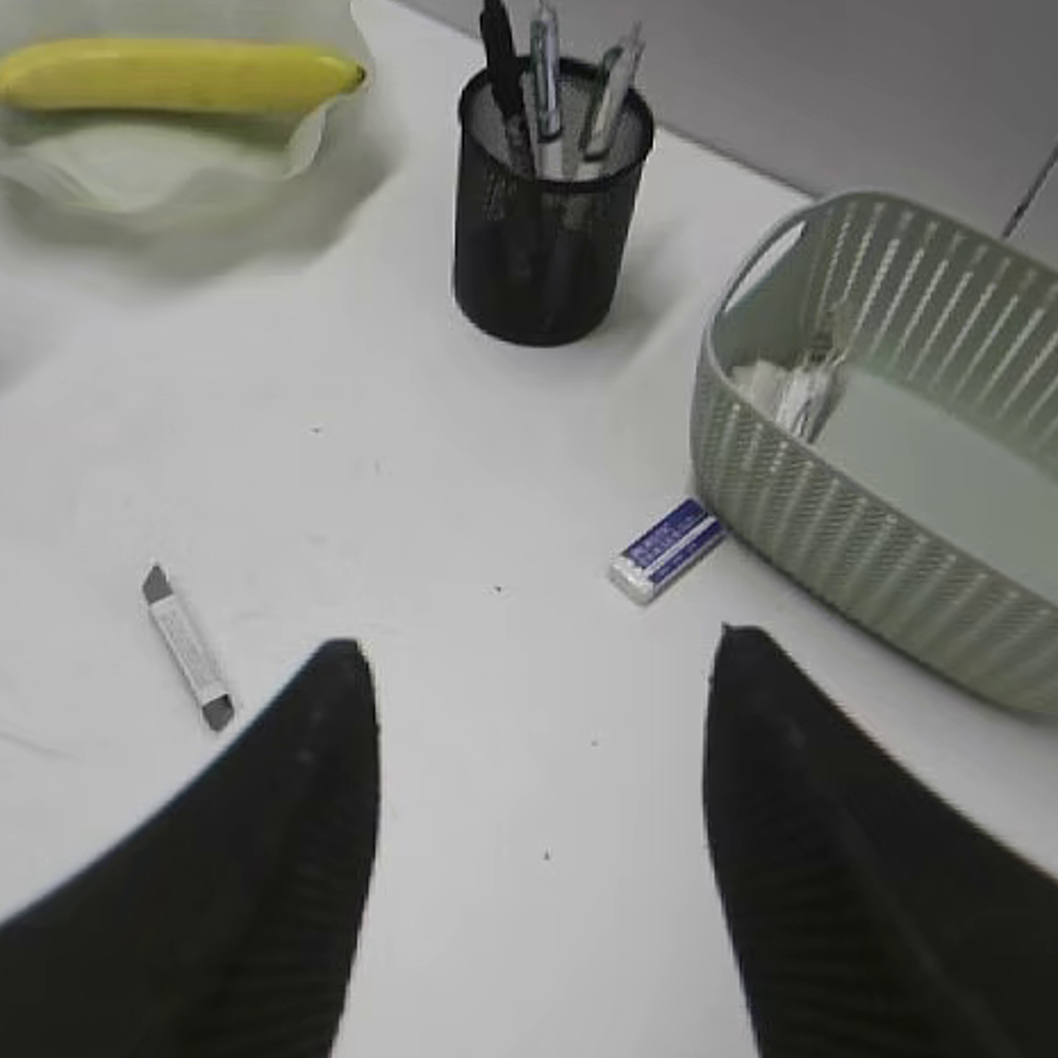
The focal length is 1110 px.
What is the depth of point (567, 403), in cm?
48.8
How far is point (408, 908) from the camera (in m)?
0.367
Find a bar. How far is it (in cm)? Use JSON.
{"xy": [187, 642], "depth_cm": 39.9}
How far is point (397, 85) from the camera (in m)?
0.604
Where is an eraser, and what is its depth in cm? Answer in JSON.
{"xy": [665, 551], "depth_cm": 44.0}
